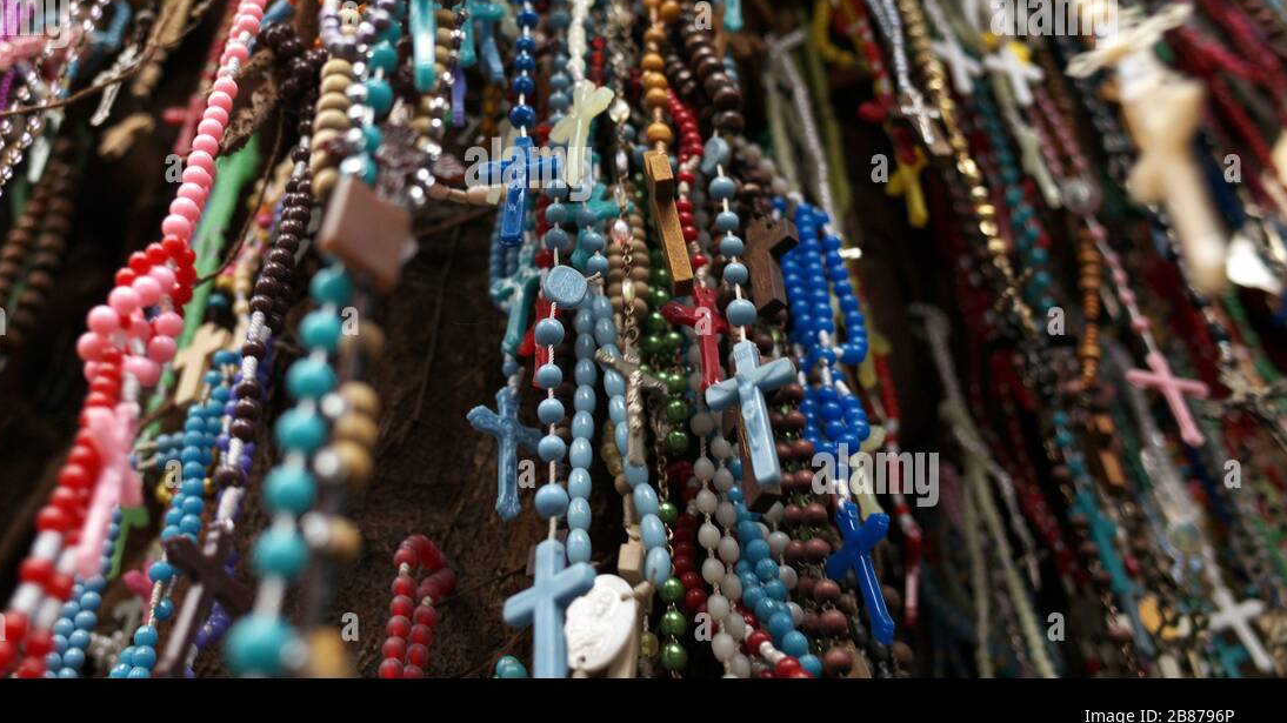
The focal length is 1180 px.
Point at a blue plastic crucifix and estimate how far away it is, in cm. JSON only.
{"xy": [753, 406], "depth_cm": 30.7}
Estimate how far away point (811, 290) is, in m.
0.38
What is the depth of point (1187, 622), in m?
0.42
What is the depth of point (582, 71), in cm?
39.2
